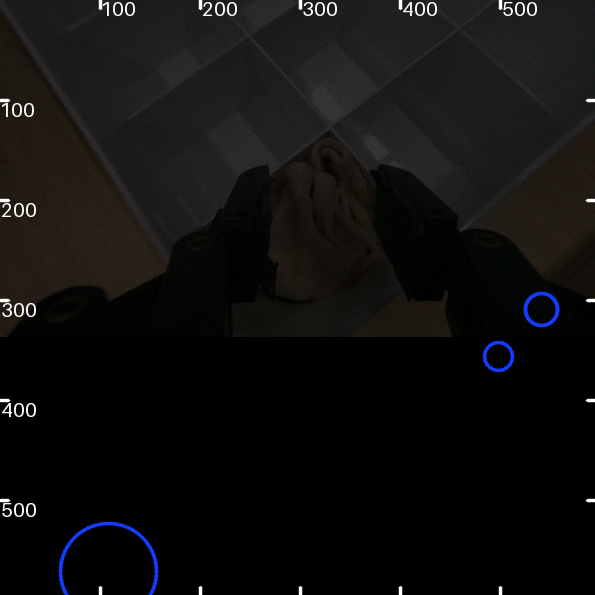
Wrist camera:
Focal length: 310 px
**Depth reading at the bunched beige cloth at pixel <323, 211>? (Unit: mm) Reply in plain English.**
About 127 mm from the camera.

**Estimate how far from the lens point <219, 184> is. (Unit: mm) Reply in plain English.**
186 mm.

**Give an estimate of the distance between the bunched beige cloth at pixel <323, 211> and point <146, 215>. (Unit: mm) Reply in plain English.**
I'd say 67 mm.

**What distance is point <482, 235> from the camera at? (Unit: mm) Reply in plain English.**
Somewhere near 67 mm.

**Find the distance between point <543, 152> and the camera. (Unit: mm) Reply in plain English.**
I'd estimate 105 mm.

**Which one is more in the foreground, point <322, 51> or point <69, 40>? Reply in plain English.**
Point <69, 40>.

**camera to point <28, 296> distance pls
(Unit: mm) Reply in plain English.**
Somewhere near 179 mm.

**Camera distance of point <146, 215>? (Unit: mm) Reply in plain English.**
Somewhere near 106 mm.

